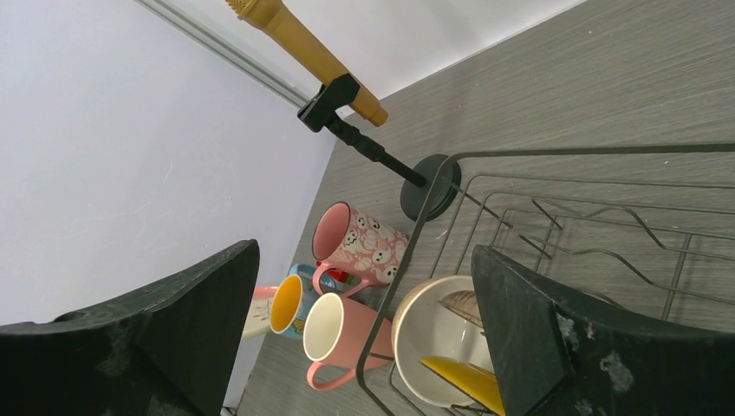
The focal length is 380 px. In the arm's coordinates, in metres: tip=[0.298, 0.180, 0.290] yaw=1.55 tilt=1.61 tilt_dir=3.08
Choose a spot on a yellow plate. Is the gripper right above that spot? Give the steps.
Yellow plate: at (463, 374)
Spot straight below the gripper: (634, 392)
Offset right in the image: about -0.045 m
Offset up in the image: about -0.010 m (measured in the arm's xy plane; from this camera angle, the point appears above the landing spot)
Image right, in the arm's axes = (cos(yaw), sin(yaw)) = (cos(1.55), sin(1.55)) = (0.021, 1.000)
Image up, in the arm's axes = (-sin(yaw), cos(yaw)) = (-1.000, 0.021)
Move = offset right * image right + offset up * image up = -0.045 * (0.021, 1.000) + (-0.010) * (-1.000, 0.021) = (0.009, -0.045) m
New position = tip + move = (0.298, 0.180) + (0.009, -0.045) = (0.307, 0.135) m
Length of the move = sqrt(0.009^2 + (-0.045)^2) = 0.046 m
Lined up (within 0.02 m)? 0.046 >= 0.02, so no
